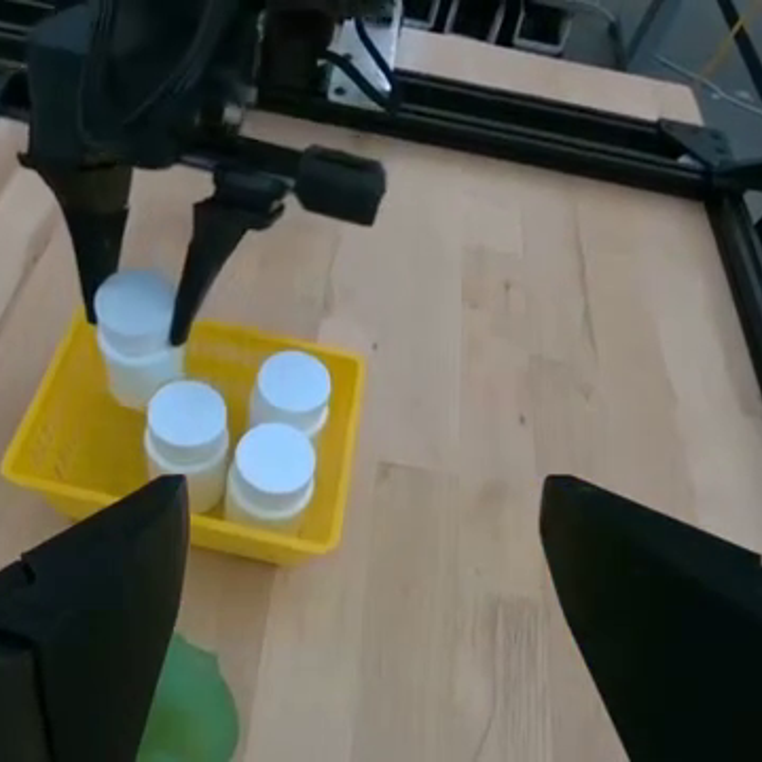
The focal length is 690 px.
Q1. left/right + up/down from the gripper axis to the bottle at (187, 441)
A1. Left 0.058 metres, down 0.073 metres.

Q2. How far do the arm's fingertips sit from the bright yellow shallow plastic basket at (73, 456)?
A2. 0.282 metres.

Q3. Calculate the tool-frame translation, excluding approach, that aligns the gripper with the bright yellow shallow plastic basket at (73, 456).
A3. Left 0.128 metres, down 0.105 metres.

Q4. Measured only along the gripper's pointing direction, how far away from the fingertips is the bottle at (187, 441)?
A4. 0.178 metres.

